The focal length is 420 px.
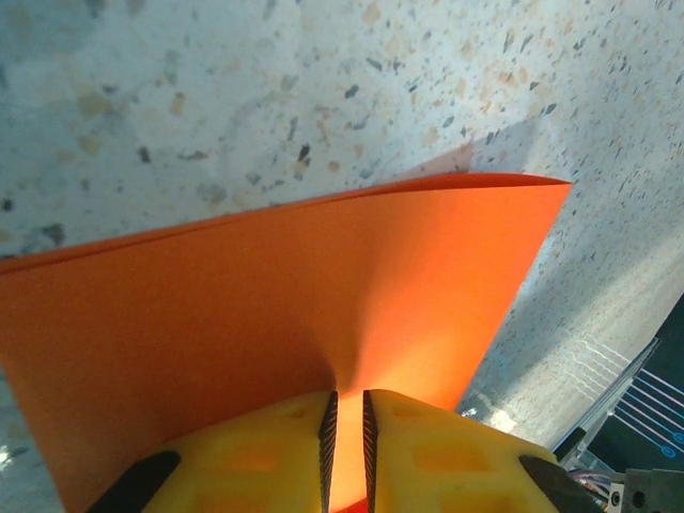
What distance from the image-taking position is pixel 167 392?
2.42 inches

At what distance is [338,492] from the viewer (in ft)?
0.407

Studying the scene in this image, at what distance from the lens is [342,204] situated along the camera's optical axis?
0.210ft

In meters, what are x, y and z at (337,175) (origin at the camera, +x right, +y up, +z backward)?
(-0.001, 0.012, -0.063)

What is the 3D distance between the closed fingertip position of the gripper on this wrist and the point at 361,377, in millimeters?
7

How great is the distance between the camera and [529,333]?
0.167m

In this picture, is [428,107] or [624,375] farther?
[624,375]

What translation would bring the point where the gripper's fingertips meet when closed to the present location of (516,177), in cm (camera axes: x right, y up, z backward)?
(3.8, 5.2, -0.1)

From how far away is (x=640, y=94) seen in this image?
119 mm

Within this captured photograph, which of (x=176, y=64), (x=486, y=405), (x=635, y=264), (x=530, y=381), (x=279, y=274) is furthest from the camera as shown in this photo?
(x=635, y=264)

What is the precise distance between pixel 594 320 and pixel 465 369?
148 mm

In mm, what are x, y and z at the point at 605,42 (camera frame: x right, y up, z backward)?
(59, 48, -92)

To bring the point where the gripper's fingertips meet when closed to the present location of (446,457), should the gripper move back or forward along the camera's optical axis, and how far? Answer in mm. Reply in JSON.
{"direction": "back", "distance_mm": 27}

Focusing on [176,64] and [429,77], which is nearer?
[176,64]

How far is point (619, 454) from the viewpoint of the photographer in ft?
2.308

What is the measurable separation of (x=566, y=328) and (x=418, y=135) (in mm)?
176

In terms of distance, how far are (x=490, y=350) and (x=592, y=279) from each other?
7.9 cm

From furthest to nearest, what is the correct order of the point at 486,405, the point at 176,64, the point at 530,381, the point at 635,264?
1. the point at 635,264
2. the point at 530,381
3. the point at 486,405
4. the point at 176,64

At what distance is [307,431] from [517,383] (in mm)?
158

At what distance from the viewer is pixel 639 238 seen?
207 millimetres

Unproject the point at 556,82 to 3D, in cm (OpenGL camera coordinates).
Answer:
(4.6, 3.7, -8.8)

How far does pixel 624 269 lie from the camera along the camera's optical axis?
0.729ft

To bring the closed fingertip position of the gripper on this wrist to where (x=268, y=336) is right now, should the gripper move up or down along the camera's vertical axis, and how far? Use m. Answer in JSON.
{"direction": "up", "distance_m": 0.021}

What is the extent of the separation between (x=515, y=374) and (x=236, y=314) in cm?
16.1

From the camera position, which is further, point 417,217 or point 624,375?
point 624,375

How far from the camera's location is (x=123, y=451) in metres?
0.062

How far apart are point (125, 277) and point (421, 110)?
0.163 ft
